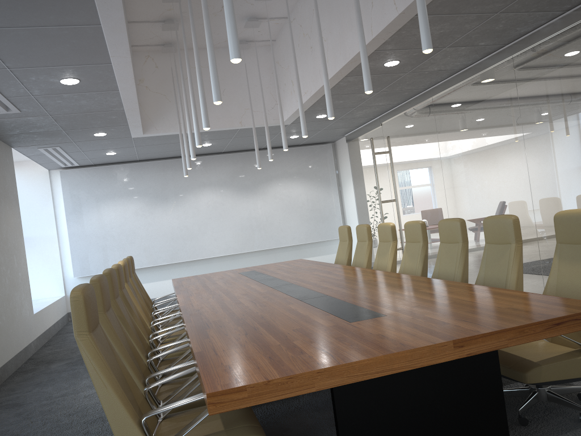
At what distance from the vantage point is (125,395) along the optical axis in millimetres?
2758

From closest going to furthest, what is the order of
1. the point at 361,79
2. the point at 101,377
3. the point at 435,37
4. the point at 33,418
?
the point at 101,377 < the point at 33,418 < the point at 435,37 < the point at 361,79

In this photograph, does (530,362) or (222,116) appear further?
(222,116)

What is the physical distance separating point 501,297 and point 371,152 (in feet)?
25.9

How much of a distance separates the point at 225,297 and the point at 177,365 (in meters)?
1.84

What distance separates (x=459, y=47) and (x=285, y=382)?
5.48 m

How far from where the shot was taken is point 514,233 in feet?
14.4

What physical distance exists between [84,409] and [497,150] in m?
6.11

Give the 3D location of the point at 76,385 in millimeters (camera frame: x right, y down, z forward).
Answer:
(-2548, 2000, 6002)

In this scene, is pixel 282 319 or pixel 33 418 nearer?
pixel 282 319

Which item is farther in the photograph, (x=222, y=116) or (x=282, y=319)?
(x=222, y=116)

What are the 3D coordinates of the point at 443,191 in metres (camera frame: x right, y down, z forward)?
(2.60, -0.46, 8.55)

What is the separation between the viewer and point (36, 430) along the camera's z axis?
466 cm

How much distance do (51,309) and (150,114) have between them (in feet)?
14.5

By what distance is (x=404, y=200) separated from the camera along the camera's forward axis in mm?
9913

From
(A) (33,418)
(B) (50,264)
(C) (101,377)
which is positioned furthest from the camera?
(B) (50,264)

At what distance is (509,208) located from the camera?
7.01 meters

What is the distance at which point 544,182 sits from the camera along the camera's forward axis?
633 centimetres

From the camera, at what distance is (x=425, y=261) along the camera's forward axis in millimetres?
5876

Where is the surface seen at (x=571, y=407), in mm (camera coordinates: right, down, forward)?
(1922, 1294, 3440)

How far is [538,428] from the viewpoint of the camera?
133 inches

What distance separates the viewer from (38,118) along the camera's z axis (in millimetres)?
7078

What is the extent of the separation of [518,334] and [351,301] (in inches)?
62.6
